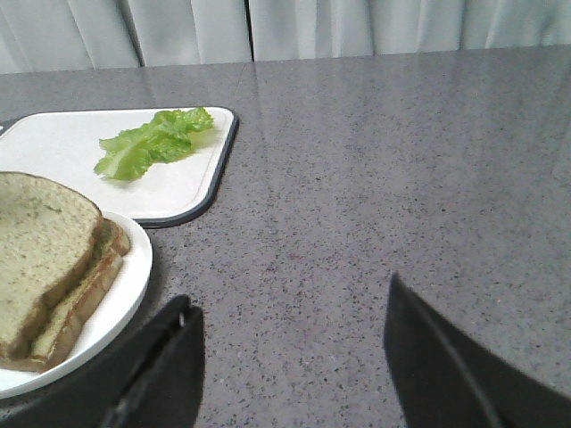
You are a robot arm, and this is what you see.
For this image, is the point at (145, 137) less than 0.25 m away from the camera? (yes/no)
No
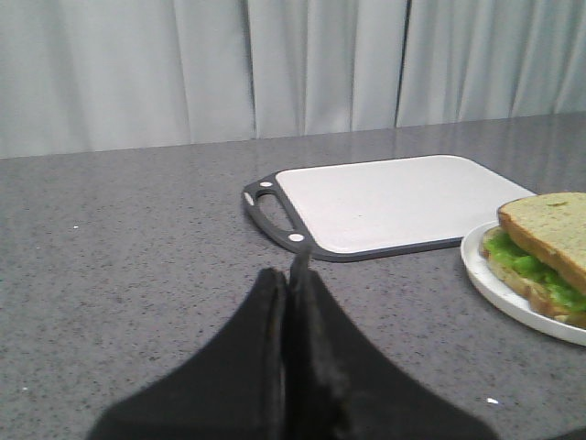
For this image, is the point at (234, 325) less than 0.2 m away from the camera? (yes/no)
Yes
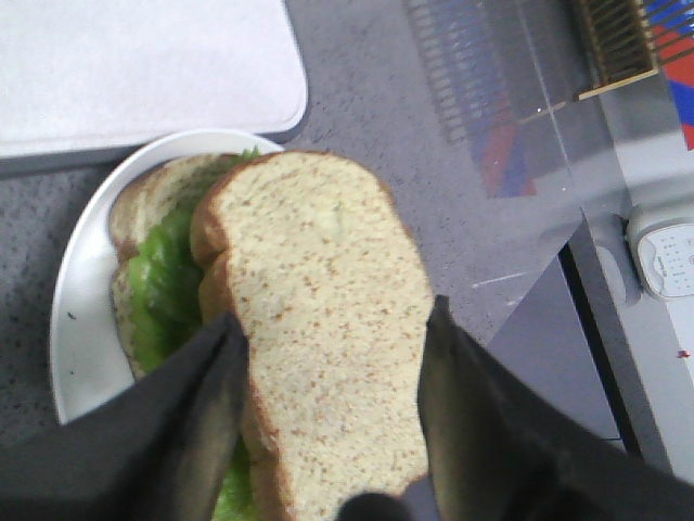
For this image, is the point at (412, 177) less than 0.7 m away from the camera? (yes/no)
Yes
